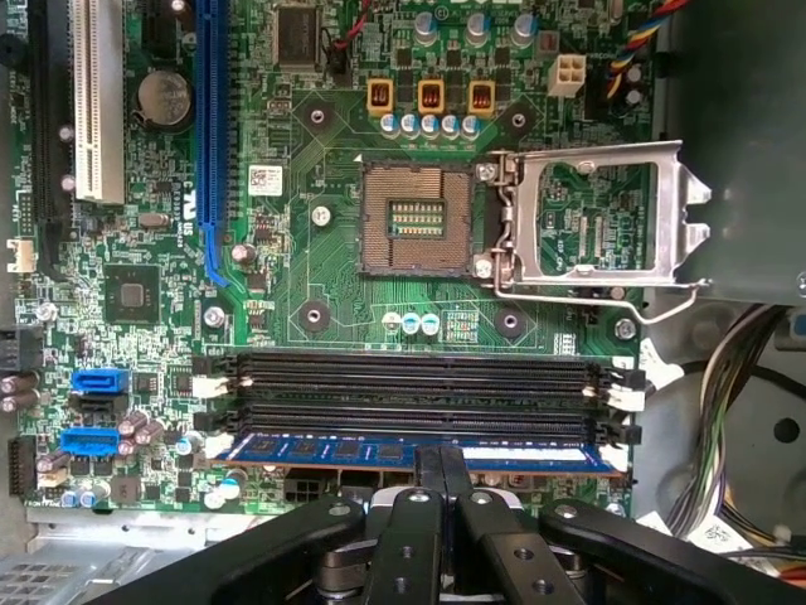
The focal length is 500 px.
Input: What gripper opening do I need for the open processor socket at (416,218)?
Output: 4.0 cm
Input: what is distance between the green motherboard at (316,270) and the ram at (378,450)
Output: 7.1 cm
